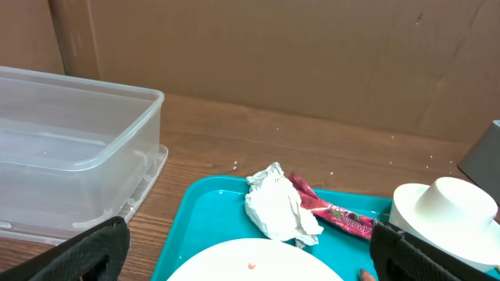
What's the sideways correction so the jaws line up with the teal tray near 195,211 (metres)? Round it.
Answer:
Left by 0.07 metres
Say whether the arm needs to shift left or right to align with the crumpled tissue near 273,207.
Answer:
Right
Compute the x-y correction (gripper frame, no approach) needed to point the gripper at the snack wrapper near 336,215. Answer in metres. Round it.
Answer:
Right by 0.10 metres and down by 0.14 metres
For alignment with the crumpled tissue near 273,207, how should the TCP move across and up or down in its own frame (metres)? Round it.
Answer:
Right by 0.03 metres and down by 0.13 metres
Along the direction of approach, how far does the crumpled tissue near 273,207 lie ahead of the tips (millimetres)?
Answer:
159 millimetres
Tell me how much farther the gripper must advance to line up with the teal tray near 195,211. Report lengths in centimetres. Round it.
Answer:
17 centimetres
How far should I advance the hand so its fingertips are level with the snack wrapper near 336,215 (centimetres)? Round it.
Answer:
16 centimetres
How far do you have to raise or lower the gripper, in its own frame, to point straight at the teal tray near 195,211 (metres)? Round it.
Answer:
Down by 0.14 metres
